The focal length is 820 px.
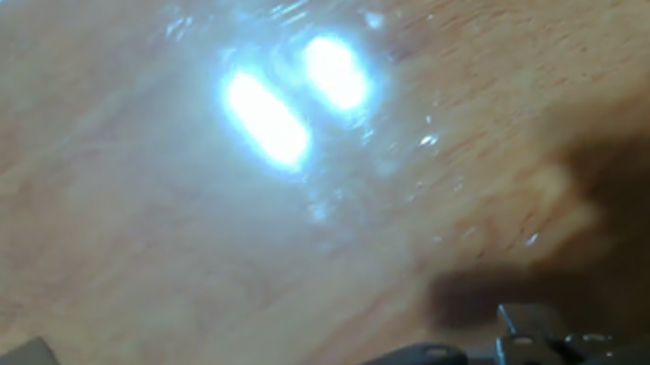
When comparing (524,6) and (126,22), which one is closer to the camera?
(524,6)

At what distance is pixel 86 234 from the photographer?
352 millimetres

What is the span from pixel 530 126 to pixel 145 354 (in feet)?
0.601

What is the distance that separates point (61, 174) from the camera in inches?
13.81

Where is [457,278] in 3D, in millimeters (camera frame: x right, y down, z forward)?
(54, 39, 334)

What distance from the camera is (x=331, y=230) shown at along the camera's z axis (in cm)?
33.9

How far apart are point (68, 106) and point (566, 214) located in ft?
0.682

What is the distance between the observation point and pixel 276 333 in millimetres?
345

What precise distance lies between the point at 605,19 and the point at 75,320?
0.813 ft

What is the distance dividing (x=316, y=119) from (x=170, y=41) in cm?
6.8

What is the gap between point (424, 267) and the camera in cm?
33.5

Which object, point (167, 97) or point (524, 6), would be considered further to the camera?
point (167, 97)

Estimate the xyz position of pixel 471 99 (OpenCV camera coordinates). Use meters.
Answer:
(0.059, -0.033, 0.327)

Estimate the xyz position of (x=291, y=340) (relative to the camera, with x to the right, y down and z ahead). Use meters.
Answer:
(-0.013, 0.064, 0.345)

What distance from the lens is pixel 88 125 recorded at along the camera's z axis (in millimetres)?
348

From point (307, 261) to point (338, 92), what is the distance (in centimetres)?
7.0

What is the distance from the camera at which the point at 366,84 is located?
1.088 ft

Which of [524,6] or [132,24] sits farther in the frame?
[132,24]

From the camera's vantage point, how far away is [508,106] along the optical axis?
0.325 metres

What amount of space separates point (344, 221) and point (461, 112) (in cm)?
6.5

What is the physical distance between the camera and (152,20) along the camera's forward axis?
0.341 metres
